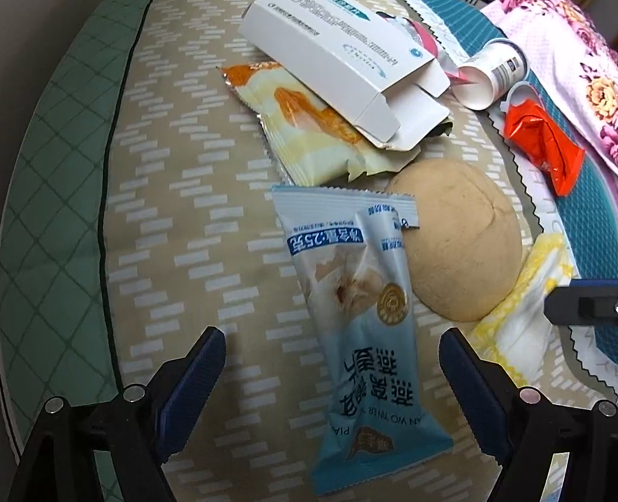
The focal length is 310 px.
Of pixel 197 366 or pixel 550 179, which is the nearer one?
pixel 197 366

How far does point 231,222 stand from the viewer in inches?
5.95

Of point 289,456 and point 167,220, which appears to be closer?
point 289,456

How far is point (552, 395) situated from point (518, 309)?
9.5 cm

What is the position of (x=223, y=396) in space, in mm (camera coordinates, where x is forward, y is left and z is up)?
(124, 40, -65)

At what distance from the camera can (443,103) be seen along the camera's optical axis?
0.737ft

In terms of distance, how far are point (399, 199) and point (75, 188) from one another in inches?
7.09

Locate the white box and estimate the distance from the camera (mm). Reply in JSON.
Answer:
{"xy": [339, 56], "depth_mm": 149}

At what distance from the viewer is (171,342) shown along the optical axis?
12.7cm

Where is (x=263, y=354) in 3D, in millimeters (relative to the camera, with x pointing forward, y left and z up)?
(135, 21, -47)

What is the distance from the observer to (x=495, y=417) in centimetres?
6.3

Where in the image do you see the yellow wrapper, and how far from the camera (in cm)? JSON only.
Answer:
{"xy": [309, 126], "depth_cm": 15.2}

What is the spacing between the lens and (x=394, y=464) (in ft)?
0.40

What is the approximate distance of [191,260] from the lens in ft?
0.46

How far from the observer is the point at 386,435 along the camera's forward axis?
4.74 inches

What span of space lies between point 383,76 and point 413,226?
87mm

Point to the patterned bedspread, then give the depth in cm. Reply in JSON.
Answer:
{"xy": [178, 237], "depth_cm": 14.3}

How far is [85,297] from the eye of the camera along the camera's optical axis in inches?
4.81

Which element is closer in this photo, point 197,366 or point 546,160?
point 197,366

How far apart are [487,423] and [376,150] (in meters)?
0.15
